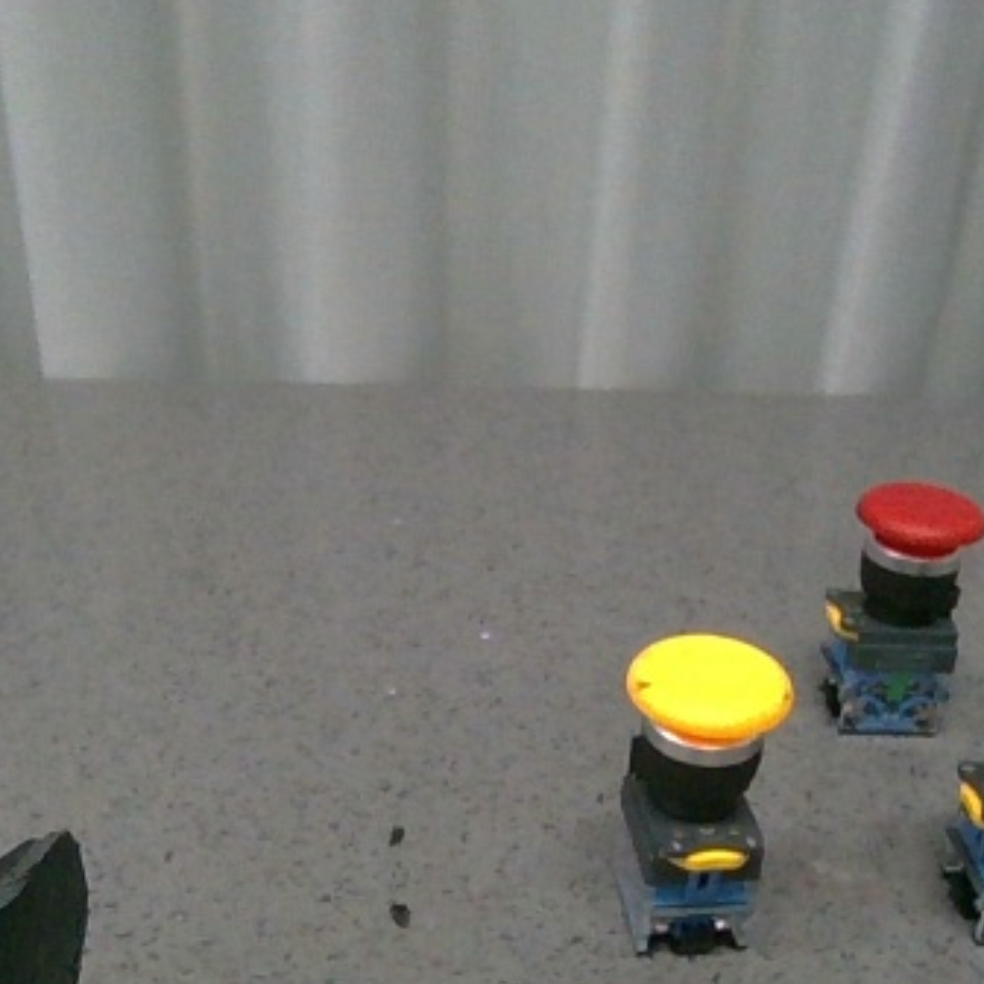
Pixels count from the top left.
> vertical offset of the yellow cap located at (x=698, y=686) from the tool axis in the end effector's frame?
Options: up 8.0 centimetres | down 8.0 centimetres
down 8.0 centimetres
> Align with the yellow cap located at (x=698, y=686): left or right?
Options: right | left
right
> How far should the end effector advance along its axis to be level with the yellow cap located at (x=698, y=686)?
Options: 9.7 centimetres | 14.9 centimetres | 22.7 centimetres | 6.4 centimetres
14.9 centimetres
